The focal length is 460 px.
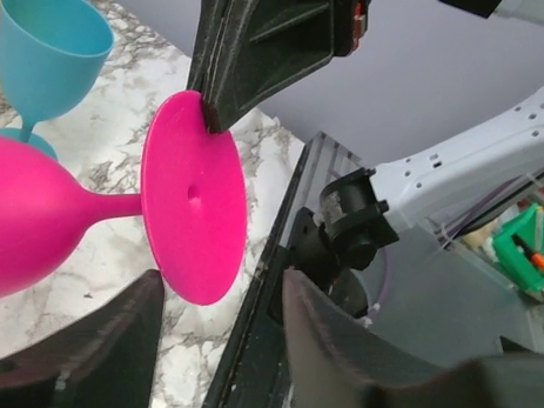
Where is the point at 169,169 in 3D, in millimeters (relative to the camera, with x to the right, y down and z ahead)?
(-33, -11, 149)

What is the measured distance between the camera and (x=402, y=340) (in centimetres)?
61.8

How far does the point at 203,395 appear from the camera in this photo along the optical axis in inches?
16.22

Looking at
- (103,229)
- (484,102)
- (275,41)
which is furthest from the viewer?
(484,102)

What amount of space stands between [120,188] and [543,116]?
42.2 cm

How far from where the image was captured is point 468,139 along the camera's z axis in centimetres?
46.5

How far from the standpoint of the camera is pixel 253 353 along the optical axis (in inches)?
18.56

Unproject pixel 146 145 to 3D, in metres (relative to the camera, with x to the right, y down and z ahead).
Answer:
(-0.038, -0.017, 0.136)

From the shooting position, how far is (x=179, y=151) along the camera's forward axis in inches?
6.10

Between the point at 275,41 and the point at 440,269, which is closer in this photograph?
the point at 275,41

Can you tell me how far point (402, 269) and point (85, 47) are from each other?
1.788 feet

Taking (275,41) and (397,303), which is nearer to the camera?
(275,41)

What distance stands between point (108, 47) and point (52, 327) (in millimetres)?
233

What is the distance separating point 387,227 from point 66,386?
0.446 m

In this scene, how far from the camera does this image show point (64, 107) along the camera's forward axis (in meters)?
0.380

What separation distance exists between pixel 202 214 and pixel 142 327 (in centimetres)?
6.5

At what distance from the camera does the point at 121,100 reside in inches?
23.00

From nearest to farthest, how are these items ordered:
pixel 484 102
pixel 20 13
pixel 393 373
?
pixel 393 373 < pixel 20 13 < pixel 484 102

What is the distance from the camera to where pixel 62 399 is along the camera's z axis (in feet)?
0.200

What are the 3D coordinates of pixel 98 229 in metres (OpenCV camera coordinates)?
(-0.174, 0.026, 0.451)

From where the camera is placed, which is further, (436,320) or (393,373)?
(436,320)

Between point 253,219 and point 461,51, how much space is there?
1.278 ft

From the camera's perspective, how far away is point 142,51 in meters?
0.678
